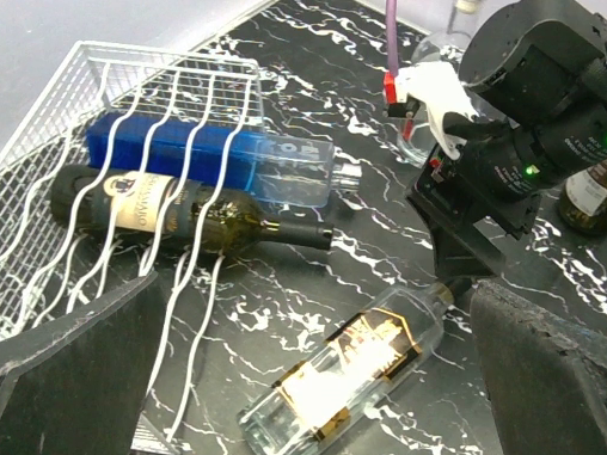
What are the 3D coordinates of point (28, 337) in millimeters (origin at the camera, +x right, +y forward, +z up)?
(-51, 98, -21)

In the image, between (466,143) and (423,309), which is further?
(423,309)

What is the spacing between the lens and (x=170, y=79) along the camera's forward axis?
29.86 inches

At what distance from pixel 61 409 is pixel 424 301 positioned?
0.416 metres

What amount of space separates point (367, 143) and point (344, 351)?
0.322 m

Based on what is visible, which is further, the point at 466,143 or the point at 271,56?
the point at 271,56

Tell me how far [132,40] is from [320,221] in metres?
0.409

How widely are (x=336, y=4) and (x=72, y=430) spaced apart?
2.879 ft

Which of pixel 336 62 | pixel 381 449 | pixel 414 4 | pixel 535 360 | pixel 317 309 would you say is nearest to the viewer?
pixel 535 360

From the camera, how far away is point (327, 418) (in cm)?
41.9

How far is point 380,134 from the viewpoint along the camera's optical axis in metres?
0.689

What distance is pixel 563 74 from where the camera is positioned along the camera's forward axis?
29.3cm

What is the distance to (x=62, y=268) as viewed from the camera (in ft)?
1.883

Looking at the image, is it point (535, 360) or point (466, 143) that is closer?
point (535, 360)

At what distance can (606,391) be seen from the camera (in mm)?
77

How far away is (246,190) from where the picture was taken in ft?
1.902

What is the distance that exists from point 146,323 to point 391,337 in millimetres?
345

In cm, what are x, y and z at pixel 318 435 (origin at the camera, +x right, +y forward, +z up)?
(1.2, 41.7, -16.7)

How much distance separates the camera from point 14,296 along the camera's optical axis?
55.6 cm

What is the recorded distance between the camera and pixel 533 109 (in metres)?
0.312

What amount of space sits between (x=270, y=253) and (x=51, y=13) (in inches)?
15.57

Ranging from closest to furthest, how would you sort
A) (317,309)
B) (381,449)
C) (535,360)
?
(535,360) → (381,449) → (317,309)

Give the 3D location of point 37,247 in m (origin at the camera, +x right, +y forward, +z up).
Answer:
(-0.298, 0.588, -0.023)
